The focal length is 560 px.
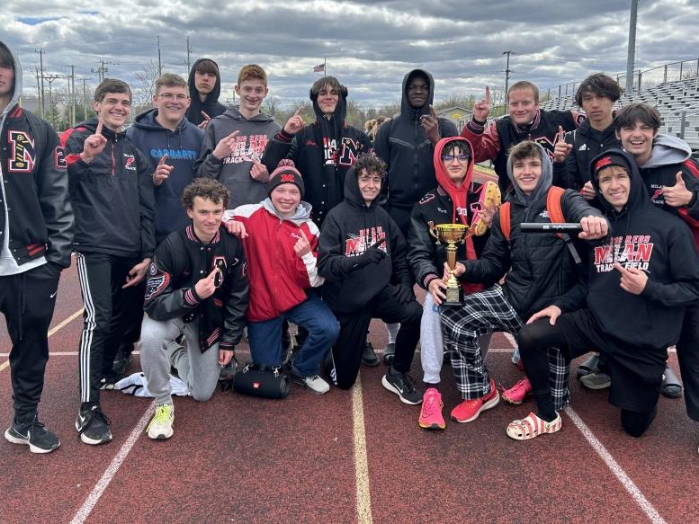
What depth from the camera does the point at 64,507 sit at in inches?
116

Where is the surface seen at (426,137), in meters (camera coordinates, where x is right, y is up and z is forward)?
(0.67, 1.07, 4.86)

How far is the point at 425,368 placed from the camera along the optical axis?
13.1 feet

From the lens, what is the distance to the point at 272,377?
425cm

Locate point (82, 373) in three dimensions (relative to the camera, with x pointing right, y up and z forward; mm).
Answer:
(-1739, -726, 3643)

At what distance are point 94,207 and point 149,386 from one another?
1260 millimetres

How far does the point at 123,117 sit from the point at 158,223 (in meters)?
0.85

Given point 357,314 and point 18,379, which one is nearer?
point 18,379

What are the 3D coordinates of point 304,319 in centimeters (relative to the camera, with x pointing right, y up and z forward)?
(-34, -44, 427)

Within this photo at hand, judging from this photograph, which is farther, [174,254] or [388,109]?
[388,109]

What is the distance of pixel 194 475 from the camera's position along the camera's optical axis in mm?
3240

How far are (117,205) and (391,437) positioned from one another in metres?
2.42

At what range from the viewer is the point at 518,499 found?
3016 millimetres

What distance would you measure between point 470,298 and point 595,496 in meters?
1.48

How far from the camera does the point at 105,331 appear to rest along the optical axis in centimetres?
373

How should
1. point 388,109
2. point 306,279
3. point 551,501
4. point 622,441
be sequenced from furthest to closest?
point 388,109 > point 306,279 > point 622,441 > point 551,501

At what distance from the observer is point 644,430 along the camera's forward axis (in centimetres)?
365

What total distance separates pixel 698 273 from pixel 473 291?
1498 millimetres

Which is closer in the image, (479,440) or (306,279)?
(479,440)

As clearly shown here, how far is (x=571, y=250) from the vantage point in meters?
3.66

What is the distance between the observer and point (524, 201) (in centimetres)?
390

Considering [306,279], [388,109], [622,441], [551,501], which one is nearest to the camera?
[551,501]

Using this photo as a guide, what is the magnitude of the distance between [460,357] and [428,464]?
835 mm
